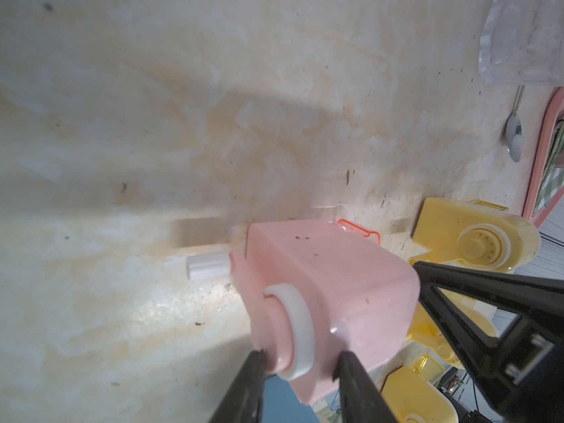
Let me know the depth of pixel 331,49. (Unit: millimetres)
129

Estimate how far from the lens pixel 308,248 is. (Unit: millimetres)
115

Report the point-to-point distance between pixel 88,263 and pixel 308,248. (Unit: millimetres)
96

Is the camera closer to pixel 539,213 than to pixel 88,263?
nope

